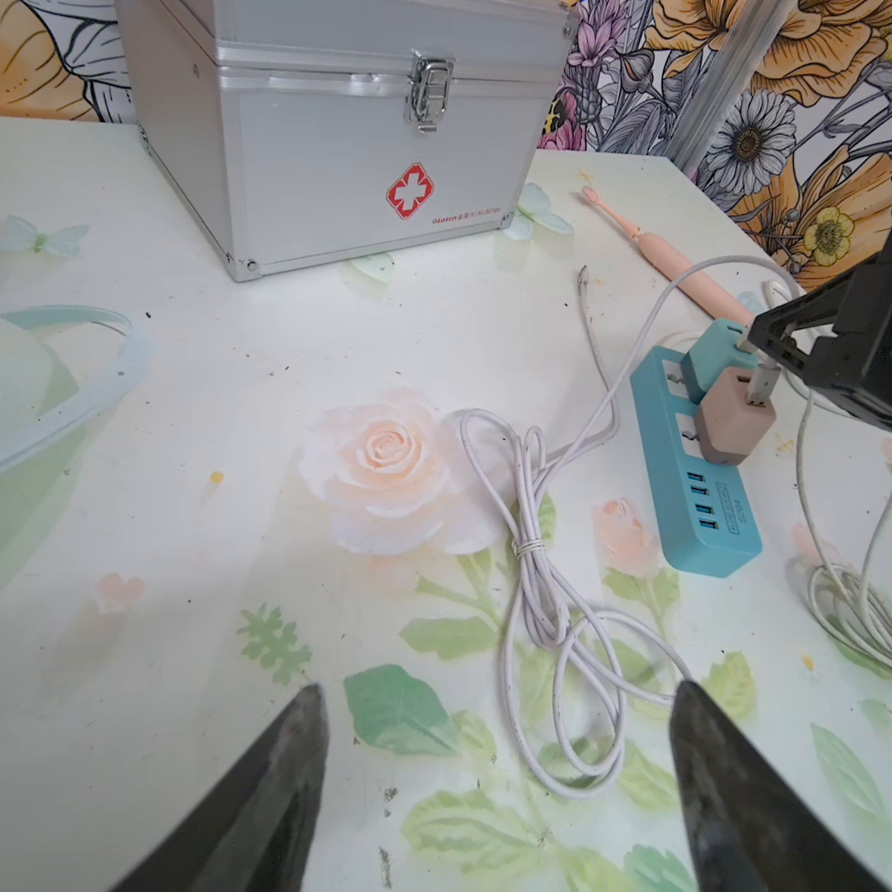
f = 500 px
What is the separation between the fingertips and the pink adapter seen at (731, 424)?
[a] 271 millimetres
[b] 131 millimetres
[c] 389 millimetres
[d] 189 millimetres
[a] 271 millimetres
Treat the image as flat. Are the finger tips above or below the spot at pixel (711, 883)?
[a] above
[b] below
[a] above
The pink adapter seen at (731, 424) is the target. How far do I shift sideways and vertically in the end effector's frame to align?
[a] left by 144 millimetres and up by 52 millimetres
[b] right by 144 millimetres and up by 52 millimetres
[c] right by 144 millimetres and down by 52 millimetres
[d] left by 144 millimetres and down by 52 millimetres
[c] right by 144 millimetres and down by 52 millimetres
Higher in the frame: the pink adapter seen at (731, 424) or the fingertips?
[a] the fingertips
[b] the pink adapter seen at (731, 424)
[b] the pink adapter seen at (731, 424)
